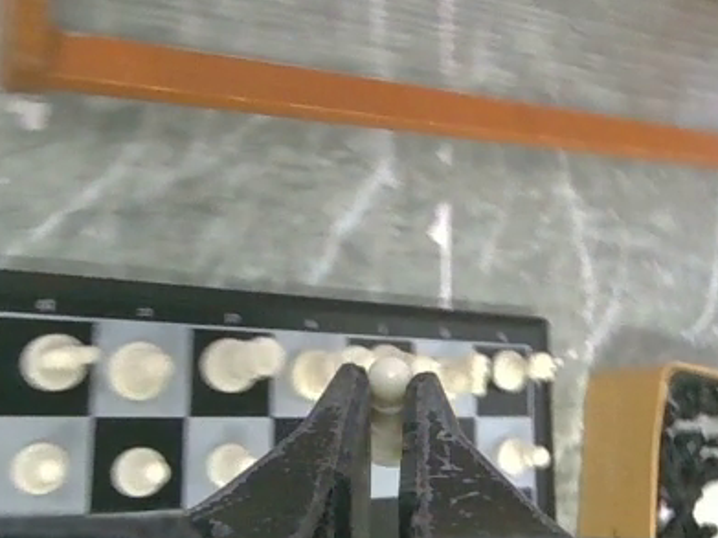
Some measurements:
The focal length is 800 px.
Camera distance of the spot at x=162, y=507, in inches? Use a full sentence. The distance from the camera to the spot at x=162, y=507 is 10.7 inches.
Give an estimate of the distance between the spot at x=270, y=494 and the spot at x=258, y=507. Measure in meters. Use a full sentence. The direct distance between the spot at x=270, y=494 and the spot at x=258, y=507 works out to 0.004 meters.
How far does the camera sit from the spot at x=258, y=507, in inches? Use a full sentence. The range from the camera to the spot at x=258, y=507 is 3.3 inches.
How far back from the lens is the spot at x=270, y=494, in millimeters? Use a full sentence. The spot at x=270, y=494 appears at a camera distance of 89 millimeters.
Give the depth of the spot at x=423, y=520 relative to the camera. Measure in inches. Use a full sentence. The distance between the lens and the spot at x=423, y=520 is 3.1 inches.
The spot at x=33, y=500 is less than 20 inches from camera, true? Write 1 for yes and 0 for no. 1
